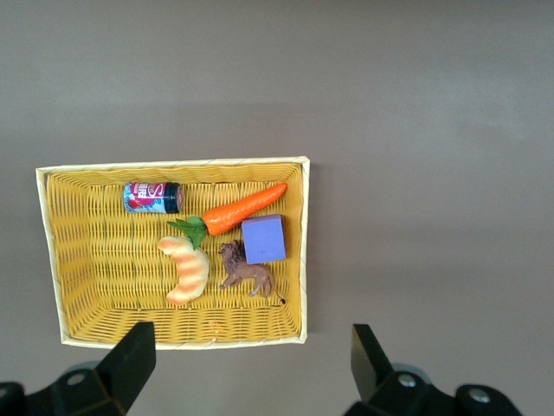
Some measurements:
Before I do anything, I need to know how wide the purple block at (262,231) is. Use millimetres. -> 58 millimetres
